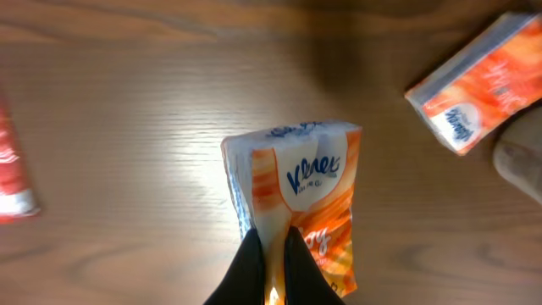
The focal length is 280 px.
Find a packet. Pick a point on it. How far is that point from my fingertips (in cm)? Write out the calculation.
Where the fingertips would meet: at (267, 252), depth ≈ 9.5 cm
Packet: at (484, 85), depth ≈ 16.0 cm
Forward = object depth − fingertip depth = 16.0 − 9.5 = 6.5 cm
Right of the fingertips ≈ 12.7 cm
Down from the fingertips ≈ -7.4 cm
Total distance = √(forward² + right² + down²) = √(6.5² + 12.7² + (-7.4)²) = 16.1 cm
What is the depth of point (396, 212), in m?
0.24
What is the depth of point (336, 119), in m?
0.20
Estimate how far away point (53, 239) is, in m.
0.25
